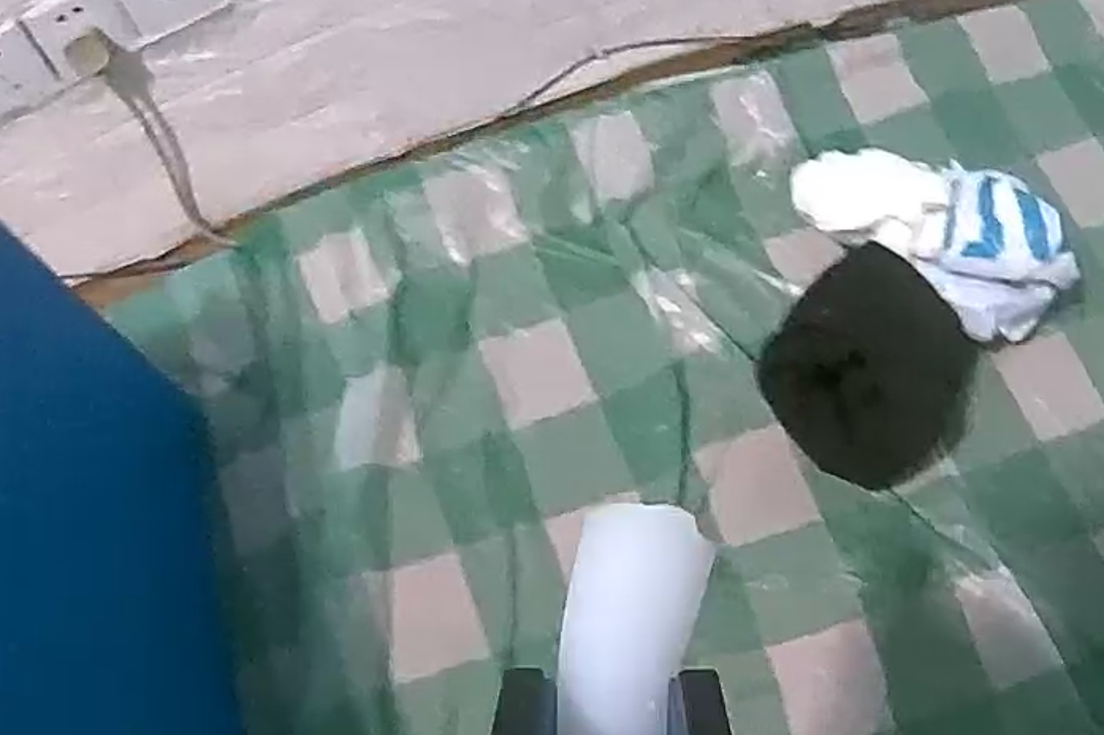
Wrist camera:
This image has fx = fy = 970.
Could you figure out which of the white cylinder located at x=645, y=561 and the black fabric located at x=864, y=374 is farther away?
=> black fabric
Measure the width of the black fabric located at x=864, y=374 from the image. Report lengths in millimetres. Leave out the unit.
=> 59
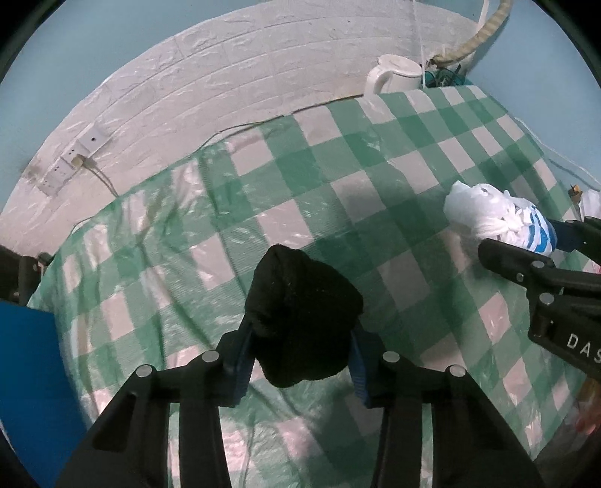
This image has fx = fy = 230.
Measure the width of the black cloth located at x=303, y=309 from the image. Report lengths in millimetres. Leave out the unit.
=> 49
